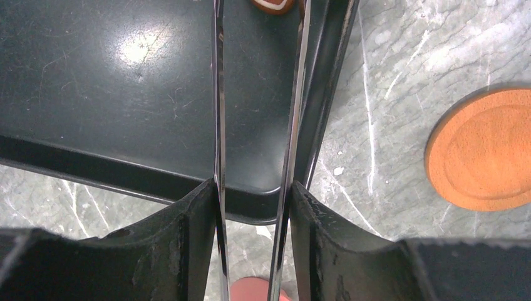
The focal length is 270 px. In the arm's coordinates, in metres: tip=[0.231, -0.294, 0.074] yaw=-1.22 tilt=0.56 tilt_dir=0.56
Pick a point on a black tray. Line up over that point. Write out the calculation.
Black tray: at (108, 125)
Where the gripper would land: (268, 146)
Gap right in the image ≈ -0.136 m
Gap up in the image ≈ 0.012 m
Image right, in the arm's axes = (cos(yaw), sin(yaw)) = (cos(-1.22), sin(-1.22)) = (0.344, -0.939)
Image up, in the arm's axes = (-sin(yaw), cos(yaw)) = (0.939, 0.344)
Move = gap right × image right + gap up × image up = -0.136 × (0.344, -0.939) + 0.012 × (0.939, 0.344) = (-0.036, 0.132) m
New position = tip + move = (0.231, -0.294) + (-0.036, 0.132) = (0.195, -0.162) m
Length of the move = √((-0.036)² + 0.132²) = 0.137 m
Lined up already (within 0.02 m)? 0.137 ≥ 0.02, so no
